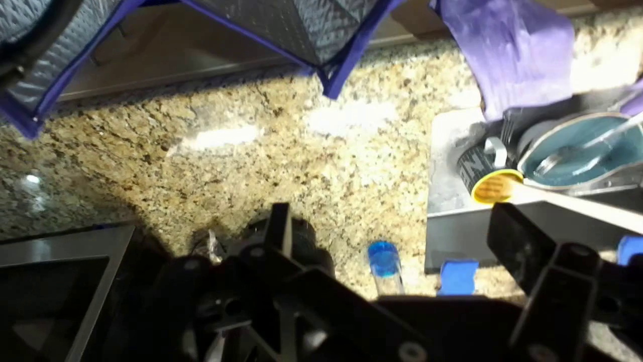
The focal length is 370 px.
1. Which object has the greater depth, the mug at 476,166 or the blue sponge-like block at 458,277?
blue sponge-like block
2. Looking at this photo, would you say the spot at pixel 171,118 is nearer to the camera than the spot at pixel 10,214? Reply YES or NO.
YES.
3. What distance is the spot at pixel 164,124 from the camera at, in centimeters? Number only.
46.1
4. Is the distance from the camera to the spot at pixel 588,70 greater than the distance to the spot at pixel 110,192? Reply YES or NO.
NO.
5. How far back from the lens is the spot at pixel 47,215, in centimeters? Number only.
56.1
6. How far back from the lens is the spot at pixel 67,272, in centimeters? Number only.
49.8
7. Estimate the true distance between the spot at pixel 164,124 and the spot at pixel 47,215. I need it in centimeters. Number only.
27.2
